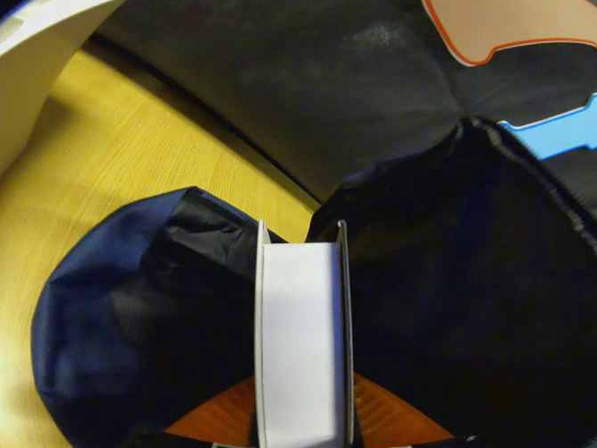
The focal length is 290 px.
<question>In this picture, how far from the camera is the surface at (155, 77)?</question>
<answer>29.1 cm.</answer>
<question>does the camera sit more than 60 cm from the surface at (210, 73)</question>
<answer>No.</answer>
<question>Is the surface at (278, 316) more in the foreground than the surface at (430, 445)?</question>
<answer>No.</answer>
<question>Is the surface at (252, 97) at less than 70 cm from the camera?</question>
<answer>Yes.</answer>
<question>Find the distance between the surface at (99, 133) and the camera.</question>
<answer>21.8 cm.</answer>
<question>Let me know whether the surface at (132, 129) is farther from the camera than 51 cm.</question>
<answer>No.</answer>
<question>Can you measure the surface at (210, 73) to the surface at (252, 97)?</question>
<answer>6.3 cm.</answer>
